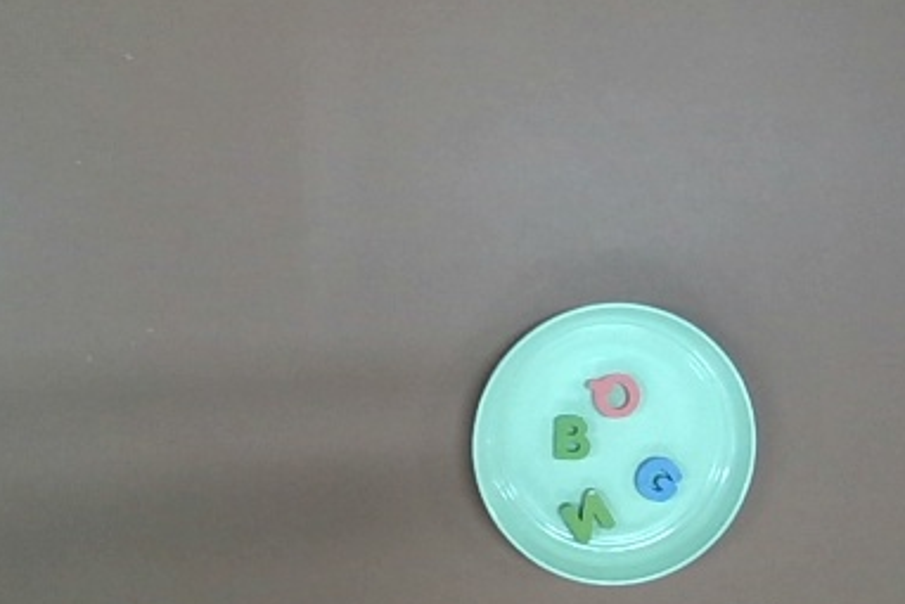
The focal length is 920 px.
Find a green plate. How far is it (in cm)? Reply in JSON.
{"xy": [614, 422], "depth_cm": 65.5}
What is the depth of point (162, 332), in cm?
64.0
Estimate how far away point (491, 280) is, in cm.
64.9
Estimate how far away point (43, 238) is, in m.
0.633
